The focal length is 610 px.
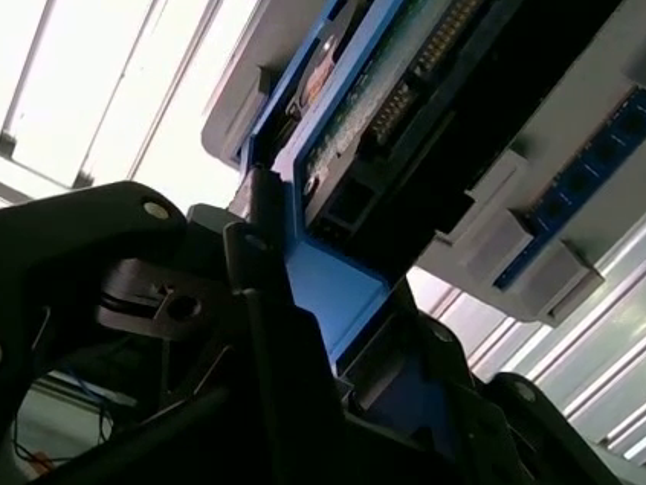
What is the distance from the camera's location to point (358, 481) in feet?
0.228

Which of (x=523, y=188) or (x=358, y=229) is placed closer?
(x=358, y=229)

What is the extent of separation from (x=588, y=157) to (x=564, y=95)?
0.100ft

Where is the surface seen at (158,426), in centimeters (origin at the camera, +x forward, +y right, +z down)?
(7.3, -2.1, 2.3)

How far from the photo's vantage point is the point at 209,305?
10.5 cm

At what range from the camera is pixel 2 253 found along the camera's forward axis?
80 mm

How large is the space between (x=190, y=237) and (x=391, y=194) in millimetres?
40

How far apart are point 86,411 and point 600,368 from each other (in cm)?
112.9

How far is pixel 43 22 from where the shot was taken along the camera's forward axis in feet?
0.842

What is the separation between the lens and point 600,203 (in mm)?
306

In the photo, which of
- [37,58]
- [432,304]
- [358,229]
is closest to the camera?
[358,229]

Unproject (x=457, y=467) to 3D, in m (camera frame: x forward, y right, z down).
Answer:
(0.085, 0.019, 0.032)

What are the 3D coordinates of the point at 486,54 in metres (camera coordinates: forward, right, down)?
(0.108, 0.028, -0.032)

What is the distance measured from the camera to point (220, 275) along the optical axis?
0.109m

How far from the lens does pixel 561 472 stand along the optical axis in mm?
106

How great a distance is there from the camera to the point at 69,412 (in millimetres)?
1230

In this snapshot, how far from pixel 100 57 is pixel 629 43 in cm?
22.9

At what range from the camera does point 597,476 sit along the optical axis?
0.104 metres

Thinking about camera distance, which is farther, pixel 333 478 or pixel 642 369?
pixel 642 369

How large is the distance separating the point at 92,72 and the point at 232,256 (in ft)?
0.661

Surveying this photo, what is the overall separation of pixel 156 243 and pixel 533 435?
7.6 cm

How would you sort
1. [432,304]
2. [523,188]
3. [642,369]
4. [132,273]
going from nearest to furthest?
[132,273] < [523,188] < [432,304] < [642,369]

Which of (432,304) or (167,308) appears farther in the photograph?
(432,304)
